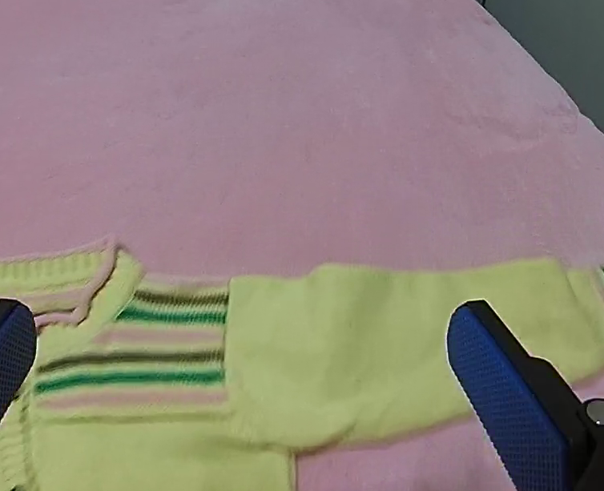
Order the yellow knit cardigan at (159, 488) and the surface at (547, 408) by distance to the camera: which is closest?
surface at (547, 408)
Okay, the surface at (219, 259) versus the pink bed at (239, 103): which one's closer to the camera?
surface at (219, 259)
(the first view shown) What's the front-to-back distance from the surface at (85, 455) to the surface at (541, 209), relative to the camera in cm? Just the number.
13.7
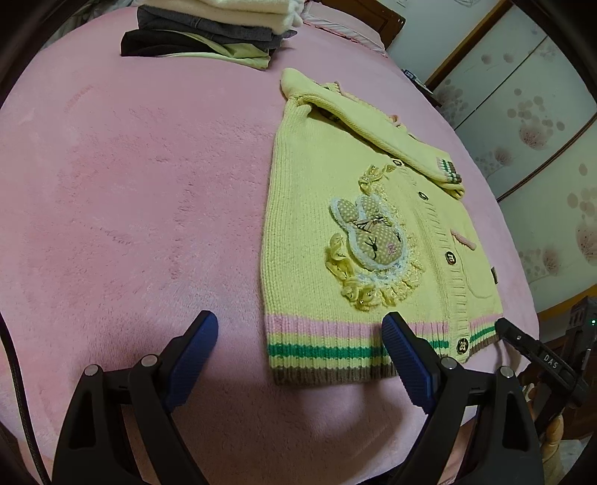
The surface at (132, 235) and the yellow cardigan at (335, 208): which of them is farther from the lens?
yellow cardigan at (335, 208)
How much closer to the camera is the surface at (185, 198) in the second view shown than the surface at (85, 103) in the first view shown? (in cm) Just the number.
31.6
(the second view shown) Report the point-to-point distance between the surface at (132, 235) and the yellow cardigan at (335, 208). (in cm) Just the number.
11.8
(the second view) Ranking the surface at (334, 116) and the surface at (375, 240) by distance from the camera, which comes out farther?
surface at (334, 116)
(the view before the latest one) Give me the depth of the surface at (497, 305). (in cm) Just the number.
31.0
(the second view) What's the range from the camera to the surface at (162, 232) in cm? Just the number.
9.7
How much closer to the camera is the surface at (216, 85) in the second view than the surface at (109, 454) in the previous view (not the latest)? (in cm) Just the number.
5.9
